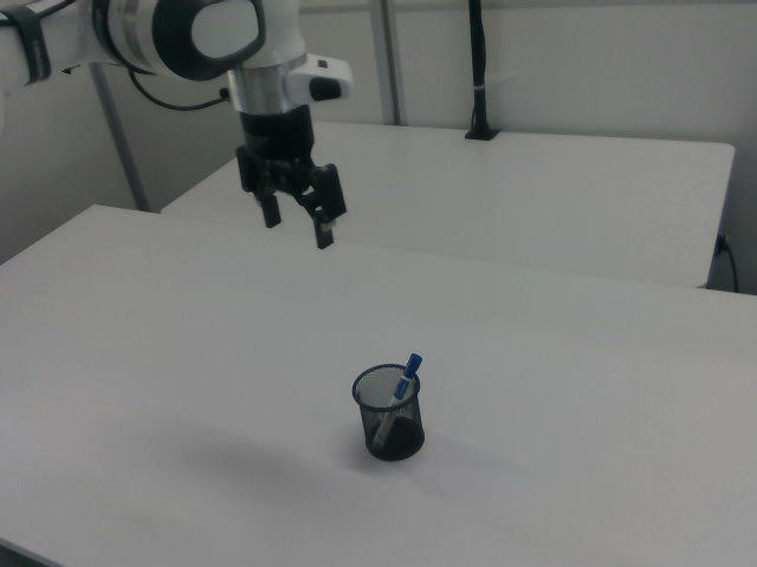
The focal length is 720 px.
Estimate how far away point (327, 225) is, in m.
0.820
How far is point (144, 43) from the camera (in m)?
0.630
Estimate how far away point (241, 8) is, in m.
0.642
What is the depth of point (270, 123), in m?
0.748
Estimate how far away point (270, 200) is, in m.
0.873
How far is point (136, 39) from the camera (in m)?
0.637
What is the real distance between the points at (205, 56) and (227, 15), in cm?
4.1
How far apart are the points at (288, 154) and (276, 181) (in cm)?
6.1
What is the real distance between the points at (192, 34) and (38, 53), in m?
0.145
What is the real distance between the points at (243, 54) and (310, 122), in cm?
12.9
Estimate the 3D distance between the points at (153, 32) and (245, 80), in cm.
11.9
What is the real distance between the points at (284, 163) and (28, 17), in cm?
28.0
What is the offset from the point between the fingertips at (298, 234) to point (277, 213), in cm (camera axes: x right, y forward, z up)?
-2.9, 2.2, 2.8
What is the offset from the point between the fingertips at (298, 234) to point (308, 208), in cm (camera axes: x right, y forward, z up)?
1.7, -6.0, 2.5
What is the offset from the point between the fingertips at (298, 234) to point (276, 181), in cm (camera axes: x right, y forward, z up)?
-2.1, -4.3, 5.8
